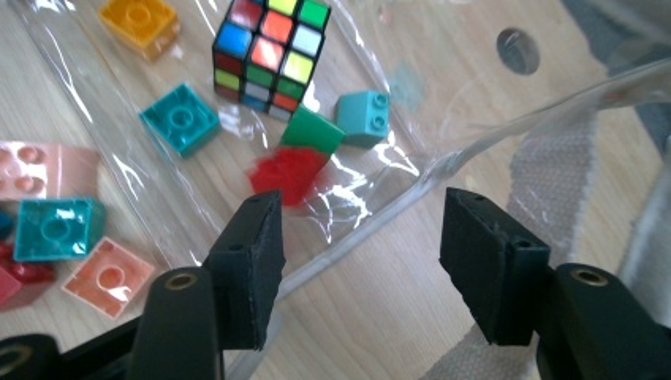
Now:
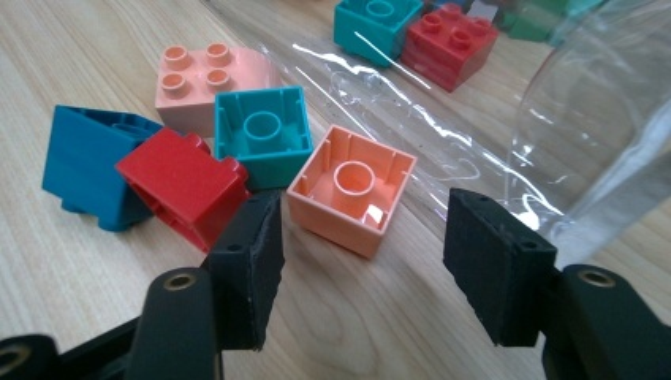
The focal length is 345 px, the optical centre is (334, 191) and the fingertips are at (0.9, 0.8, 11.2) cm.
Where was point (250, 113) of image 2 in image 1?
[48, 217]
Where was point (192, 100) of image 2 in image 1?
[3, 195]
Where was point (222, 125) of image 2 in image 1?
[23, 229]
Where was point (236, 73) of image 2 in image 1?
[44, 173]
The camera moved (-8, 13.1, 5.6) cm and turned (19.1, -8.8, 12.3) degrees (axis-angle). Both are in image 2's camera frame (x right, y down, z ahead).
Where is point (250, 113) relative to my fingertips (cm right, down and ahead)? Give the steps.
Same point in image 1: (48, 217)
Lens distortion: small
With the camera's turn undone = (48, 217) rotated by (-19.1, 8.8, -12.3) degrees = (127, 387)
Parallax in y = 387 - 113 = 274 px
Pixels from centre = 387 - 191 = 196 px
Depth = (focal length * move down - pixels from centre * move ahead) / parallax = (345 * 13.1 - 196 * 5.6) / 274 = (4519.5 - 1097.6) / 274 = 3421.9 / 274 = 12.5 cm
Right of the camera = (x - centre x) * depth / focal length = (250 - 334) * 12.5 / 345 = -3.0 cm
Down from the camera = (y - centre y) * depth / focal length = (113 - 191) * 12.5 / 345 = -2.8 cm
From the fingertips = (right, down, depth) - fingertips = (-3.0, -2.8, 12.5) - (0.9, 0.8, 11.2) = (-3.9, -3.6, 1.3) cm
Would the fingertips close on that exact spot? no
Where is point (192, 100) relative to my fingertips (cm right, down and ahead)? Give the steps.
Same point in image 1: (3, 195)
Lens distortion: small
With the camera's turn undone = (3, 195) rotated by (-19.1, 8.8, -12.3) degrees = (88, 371)
Parallax in y = 371 - 100 = 271 px
Pixels from centre = 371 - 191 = 180 px
Depth = (focal length * move down - pixels from centre * move ahead) / parallax = (345 * 13.1 - 180 * 5.6) / 271 = (4519.5 - 1008) / 271 = 3511.5 / 271 = 13.0 cm
Right of the camera = (x - centre x) * depth / focal length = (192 - 334) * 13.0 / 345 = -5.4 cm
Down from the camera = (y - centre y) * depth / focal length = (100 - 191) * 13.0 / 345 = -3.4 cm
From the fingertips = (right, down, depth) - fingertips = (-5.4, -3.4, 13.0) - (0.9, 0.8, 11.2) = (-6.3, -4.2, 1.8) cm
Would the fingertips close on that exact spot? no
